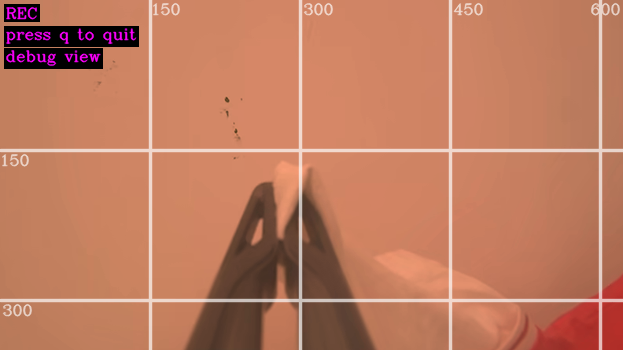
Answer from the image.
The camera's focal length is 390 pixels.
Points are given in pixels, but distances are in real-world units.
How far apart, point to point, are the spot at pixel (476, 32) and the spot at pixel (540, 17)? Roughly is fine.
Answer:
Best guess: 3 inches.
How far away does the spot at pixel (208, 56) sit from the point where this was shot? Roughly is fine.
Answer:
About 16 inches.
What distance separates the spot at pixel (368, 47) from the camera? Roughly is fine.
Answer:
It's 18 inches away.
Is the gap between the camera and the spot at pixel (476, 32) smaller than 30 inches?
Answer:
Yes.
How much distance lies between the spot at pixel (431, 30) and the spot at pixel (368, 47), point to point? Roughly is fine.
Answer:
Around 3 inches.
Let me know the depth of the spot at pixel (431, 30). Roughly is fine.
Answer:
The depth is 18 inches.
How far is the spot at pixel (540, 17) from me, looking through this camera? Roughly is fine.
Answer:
Approximately 18 inches.
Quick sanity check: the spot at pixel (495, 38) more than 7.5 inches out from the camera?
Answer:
Yes.
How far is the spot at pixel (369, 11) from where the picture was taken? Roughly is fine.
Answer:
18 inches, roughly.
